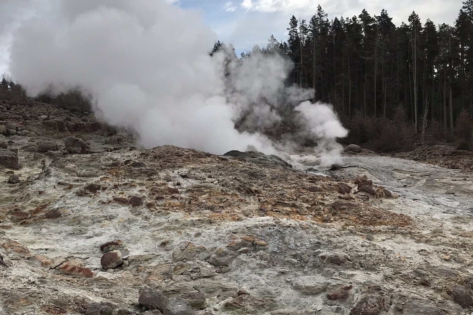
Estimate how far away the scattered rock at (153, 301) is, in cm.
452.0
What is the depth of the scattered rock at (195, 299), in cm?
492.2
